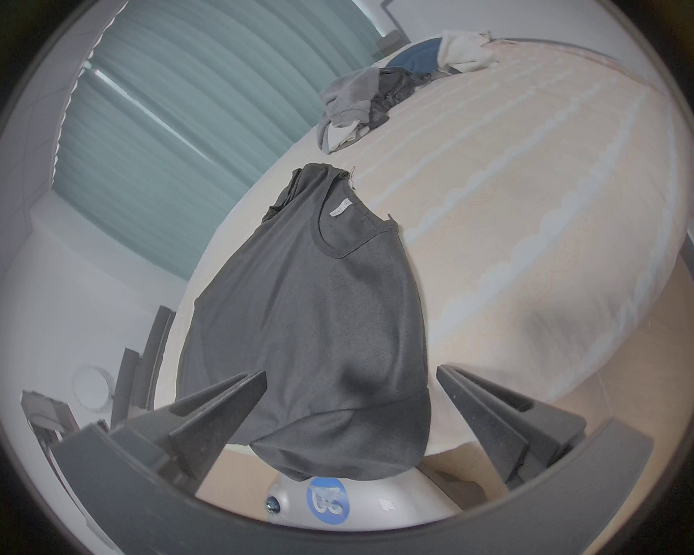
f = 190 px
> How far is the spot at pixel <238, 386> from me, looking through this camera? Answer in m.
About 0.068 m.
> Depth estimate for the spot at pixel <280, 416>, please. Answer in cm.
About 13.5 cm.
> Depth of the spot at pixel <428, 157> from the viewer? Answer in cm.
About 18.7 cm.
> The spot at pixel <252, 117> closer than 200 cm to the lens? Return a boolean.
True
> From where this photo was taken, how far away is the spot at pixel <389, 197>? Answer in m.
About 0.195 m.
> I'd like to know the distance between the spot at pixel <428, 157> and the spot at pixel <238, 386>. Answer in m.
About 0.265 m.
